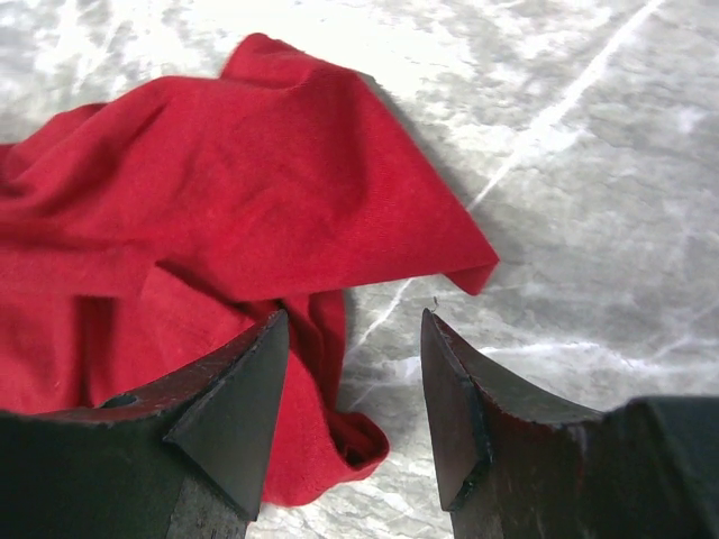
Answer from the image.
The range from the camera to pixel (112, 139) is 0.18 meters.
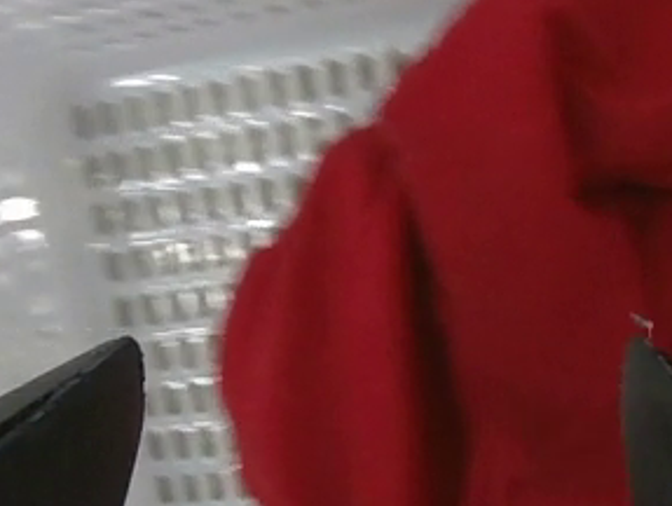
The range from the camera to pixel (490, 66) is 0.18 meters.
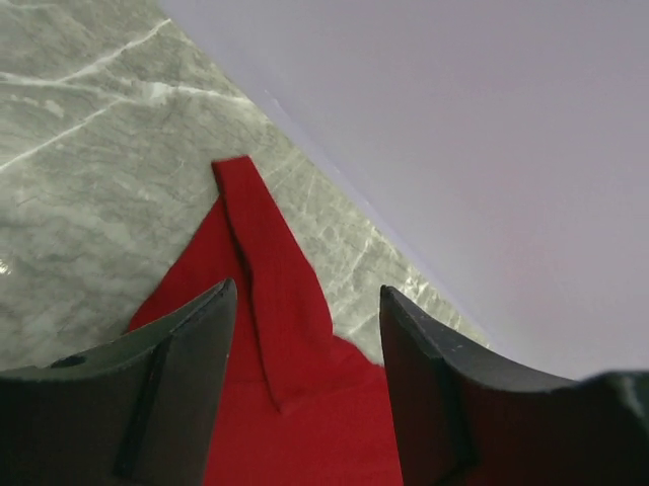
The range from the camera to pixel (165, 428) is 0.09 meters.
